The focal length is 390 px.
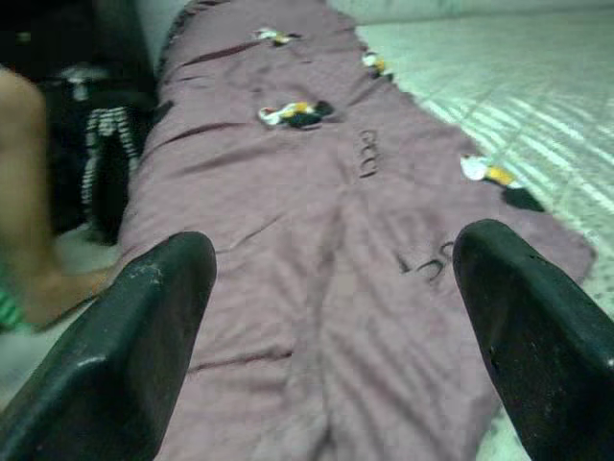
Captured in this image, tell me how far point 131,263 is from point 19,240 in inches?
34.30

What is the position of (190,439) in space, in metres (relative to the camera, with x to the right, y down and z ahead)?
(-0.077, 0.134, 0.250)

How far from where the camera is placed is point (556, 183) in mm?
509

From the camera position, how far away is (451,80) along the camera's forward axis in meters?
0.827

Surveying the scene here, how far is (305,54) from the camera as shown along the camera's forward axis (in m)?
0.890

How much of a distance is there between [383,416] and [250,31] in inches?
39.52

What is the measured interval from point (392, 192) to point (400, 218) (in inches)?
3.92

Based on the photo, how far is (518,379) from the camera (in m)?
0.072

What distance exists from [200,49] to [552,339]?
1.007 meters

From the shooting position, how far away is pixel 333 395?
0.733 ft

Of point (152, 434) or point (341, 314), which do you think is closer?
point (152, 434)

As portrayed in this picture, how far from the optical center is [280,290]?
1.129 ft

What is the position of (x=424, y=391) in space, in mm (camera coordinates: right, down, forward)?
(66, 93, 224)

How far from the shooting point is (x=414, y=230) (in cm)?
35.3

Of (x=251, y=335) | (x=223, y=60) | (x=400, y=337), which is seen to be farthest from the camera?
(x=223, y=60)

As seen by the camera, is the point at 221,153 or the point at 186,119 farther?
the point at 186,119

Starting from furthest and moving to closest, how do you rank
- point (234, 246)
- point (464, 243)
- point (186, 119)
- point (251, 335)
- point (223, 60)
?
point (223, 60) → point (186, 119) → point (234, 246) → point (251, 335) → point (464, 243)

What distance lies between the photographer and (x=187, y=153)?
0.568 m

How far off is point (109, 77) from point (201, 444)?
0.948 meters

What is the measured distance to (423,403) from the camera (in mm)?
219

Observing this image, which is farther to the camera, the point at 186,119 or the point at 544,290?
the point at 186,119

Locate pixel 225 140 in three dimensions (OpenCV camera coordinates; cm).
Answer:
(-12.7, -13.4, 58.9)

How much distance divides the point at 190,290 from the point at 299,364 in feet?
0.651
